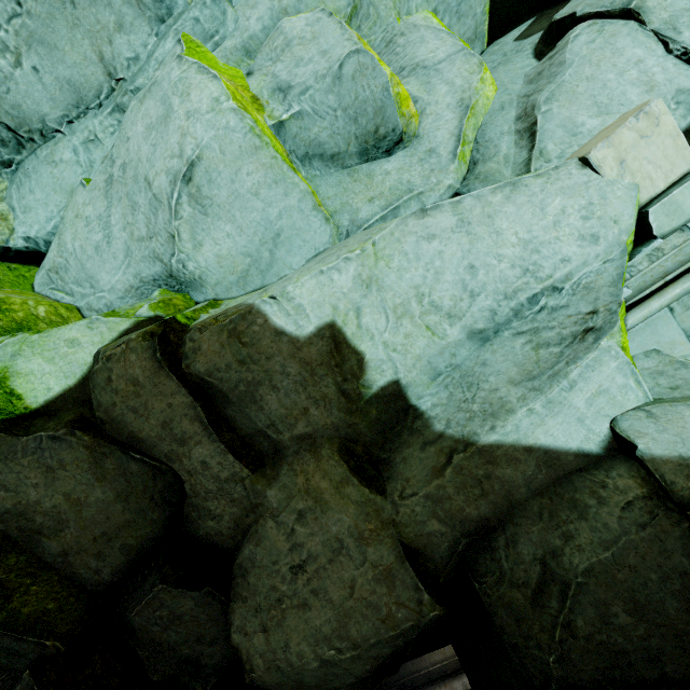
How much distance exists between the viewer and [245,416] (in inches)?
96.1

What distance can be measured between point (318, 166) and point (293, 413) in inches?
103

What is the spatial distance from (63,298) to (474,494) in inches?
188

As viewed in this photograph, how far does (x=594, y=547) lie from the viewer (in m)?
1.72

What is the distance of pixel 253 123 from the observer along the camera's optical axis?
2.84m

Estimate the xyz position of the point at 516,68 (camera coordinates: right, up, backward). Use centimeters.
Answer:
(182, 293, -365)

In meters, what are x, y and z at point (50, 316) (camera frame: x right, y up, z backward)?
(-3.01, 0.29, -3.53)

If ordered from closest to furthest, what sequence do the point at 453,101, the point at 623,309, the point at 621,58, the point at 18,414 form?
the point at 623,309 < the point at 18,414 < the point at 621,58 < the point at 453,101

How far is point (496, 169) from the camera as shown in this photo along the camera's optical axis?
3.16 m

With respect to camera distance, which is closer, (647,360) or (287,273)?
(647,360)

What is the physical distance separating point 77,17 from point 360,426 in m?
5.15

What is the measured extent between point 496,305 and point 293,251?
2.01 meters

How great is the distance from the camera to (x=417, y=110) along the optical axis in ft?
11.8

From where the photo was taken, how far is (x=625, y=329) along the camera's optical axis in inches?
82.3

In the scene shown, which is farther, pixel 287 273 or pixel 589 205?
pixel 287 273

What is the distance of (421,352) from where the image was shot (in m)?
2.41

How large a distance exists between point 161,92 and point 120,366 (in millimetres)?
2508

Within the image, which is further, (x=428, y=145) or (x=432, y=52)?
(x=432, y=52)

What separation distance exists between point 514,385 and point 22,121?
586 cm

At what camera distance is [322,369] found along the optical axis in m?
2.35

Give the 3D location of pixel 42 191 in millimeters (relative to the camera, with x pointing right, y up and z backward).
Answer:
(-3688, 1873, -4207)

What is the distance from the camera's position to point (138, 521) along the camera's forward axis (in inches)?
96.1

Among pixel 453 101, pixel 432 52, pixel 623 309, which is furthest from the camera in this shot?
pixel 432 52
